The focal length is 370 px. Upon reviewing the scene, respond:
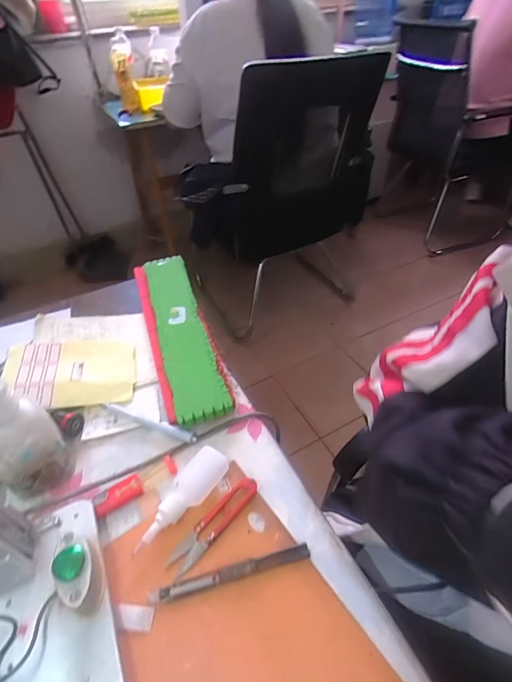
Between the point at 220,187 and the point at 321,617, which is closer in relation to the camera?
the point at 321,617

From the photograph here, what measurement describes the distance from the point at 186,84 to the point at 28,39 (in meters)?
0.678

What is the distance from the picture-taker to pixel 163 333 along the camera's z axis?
51.5 centimetres

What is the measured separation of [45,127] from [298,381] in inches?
56.21

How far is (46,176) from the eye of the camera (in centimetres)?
164.2

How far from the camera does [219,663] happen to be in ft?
0.891

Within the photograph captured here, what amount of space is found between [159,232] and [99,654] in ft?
6.530

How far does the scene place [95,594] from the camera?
0.959 feet

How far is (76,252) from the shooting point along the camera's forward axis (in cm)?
178.4

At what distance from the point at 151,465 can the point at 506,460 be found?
0.328 m

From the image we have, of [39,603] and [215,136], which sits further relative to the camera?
[215,136]

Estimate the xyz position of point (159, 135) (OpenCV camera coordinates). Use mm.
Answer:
(-324, -693, 1239)

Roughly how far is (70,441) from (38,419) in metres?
0.065

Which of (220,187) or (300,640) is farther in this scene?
(220,187)

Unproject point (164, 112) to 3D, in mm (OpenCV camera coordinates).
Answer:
(-282, -704, 1135)

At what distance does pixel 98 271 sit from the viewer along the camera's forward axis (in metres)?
1.925

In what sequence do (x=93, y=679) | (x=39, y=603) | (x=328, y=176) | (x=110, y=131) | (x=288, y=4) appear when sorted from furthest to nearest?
(x=110, y=131) → (x=328, y=176) → (x=288, y=4) → (x=39, y=603) → (x=93, y=679)

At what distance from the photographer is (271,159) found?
112.7 cm

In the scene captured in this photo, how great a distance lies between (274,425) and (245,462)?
6.0cm

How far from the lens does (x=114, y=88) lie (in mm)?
1504

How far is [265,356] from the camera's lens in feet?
4.854

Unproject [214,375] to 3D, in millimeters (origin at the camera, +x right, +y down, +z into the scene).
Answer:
(-51, 42, 449)

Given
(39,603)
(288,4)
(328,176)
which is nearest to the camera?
(39,603)
